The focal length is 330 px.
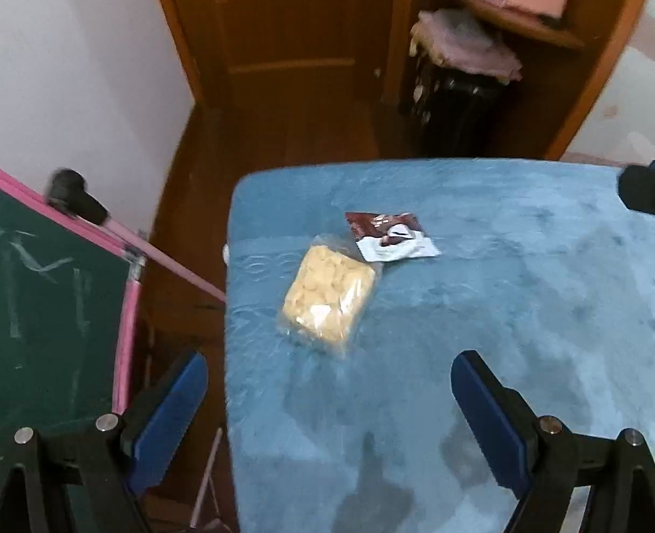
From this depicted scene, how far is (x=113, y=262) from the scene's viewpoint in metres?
0.41

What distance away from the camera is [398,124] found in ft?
4.25

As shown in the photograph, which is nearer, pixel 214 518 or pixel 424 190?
pixel 424 190

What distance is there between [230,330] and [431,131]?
104.5cm

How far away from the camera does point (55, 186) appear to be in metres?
0.32

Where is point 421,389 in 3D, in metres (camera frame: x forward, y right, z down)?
(0.253, 0.077, 0.101)

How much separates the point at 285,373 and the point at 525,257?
258mm

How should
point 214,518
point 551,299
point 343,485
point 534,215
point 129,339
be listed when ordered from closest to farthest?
point 343,485 → point 551,299 → point 534,215 → point 129,339 → point 214,518

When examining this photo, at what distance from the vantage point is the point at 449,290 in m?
0.29

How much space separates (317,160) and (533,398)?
112.5 cm

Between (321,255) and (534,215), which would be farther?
(534,215)

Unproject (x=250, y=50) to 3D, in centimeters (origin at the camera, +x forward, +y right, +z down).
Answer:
(112.3, -31.4, -88.0)

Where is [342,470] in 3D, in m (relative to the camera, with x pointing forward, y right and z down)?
(0.228, 0.012, 0.162)

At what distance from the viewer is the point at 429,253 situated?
297 millimetres

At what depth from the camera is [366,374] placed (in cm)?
26.0

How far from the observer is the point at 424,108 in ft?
3.46

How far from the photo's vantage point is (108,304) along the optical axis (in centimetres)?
39.7

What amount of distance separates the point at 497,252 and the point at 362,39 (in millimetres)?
1190

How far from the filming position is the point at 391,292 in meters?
0.29

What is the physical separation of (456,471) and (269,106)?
148.8cm

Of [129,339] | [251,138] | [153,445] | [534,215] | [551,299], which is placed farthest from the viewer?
[251,138]

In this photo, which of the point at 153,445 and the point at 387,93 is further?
the point at 387,93

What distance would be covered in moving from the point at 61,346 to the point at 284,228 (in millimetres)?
327
